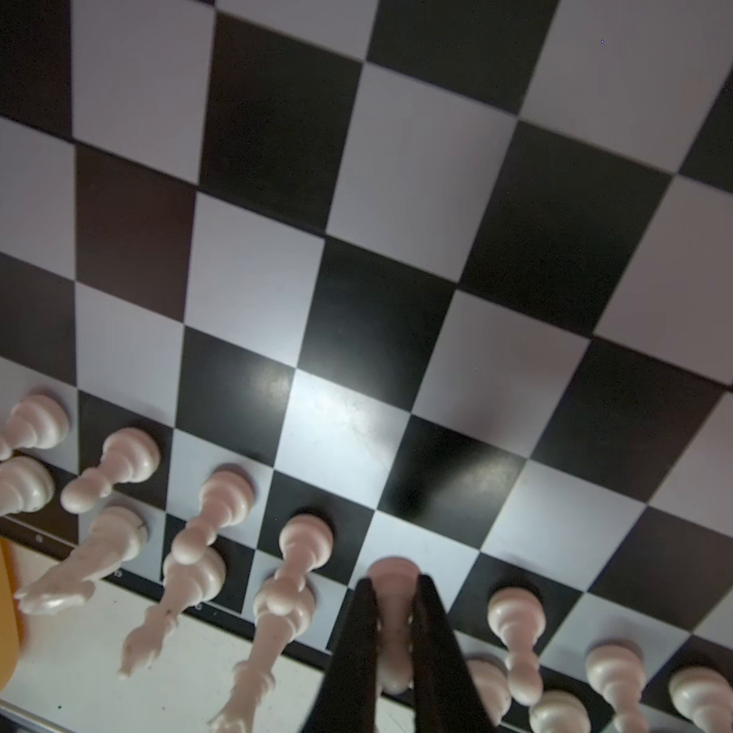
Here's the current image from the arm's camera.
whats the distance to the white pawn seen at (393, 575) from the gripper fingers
6 mm
